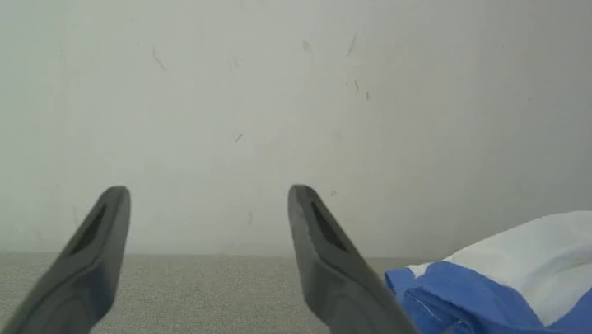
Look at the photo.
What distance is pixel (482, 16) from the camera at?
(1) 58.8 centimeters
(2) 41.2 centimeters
(1) 58.8 centimeters
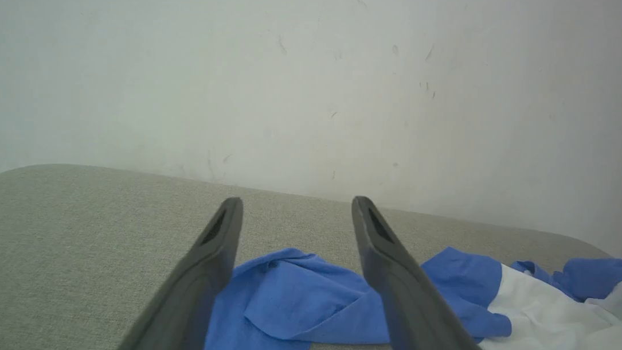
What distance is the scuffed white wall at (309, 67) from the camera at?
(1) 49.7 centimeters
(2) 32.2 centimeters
(1) 49.7 centimeters
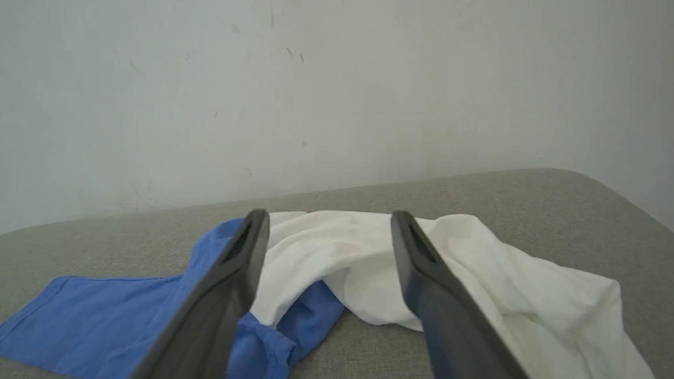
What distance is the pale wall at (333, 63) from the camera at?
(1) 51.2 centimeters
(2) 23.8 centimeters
(1) 51.2 centimeters
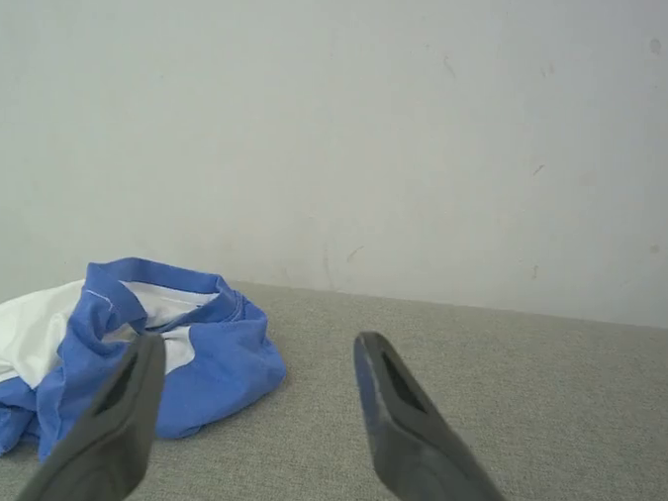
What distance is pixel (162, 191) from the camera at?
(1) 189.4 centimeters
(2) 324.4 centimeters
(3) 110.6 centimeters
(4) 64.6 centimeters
(4) 64.6 centimeters
